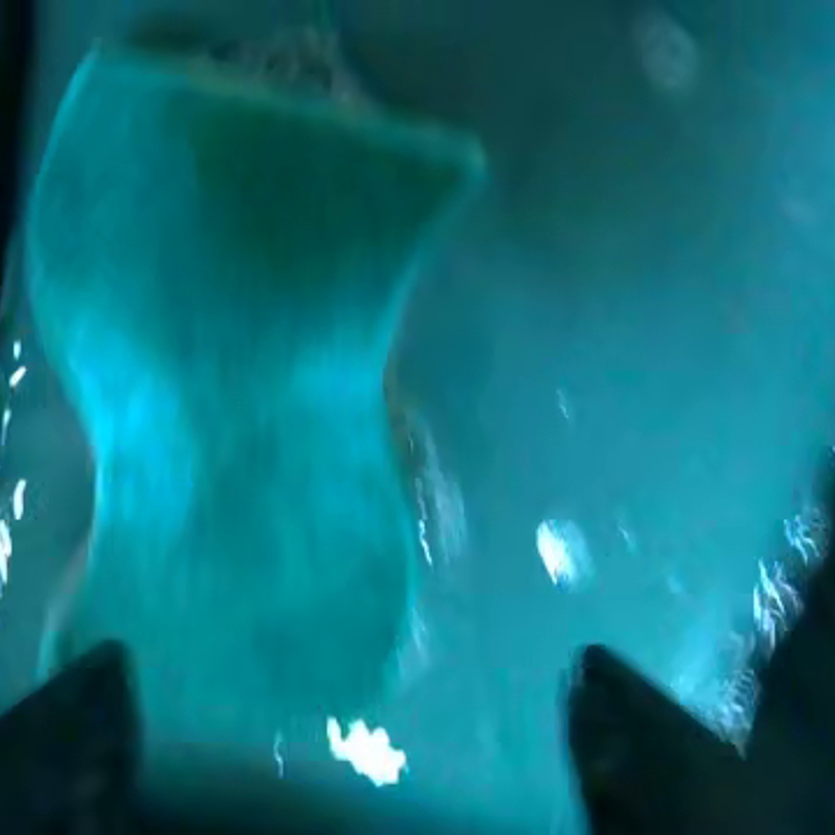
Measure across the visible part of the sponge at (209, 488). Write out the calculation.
Real size ~ 11.7 cm
Edges: (172, 740), (270, 84)
Apparent size = sqrt((270 - 172)**2 + (740 - 84)**2) = 663 px
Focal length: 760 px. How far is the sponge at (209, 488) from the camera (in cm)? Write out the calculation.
Distance = focal length * real size / apparent size = 760 * 11.7 / 663 = 13.4 cm
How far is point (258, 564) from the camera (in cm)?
13.5
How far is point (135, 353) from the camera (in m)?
0.126
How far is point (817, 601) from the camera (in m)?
0.160
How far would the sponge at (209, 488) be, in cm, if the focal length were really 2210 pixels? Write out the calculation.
Distance = focal length * real size / apparent size = 2210 * 11.7 / 663 = 39.0 cm
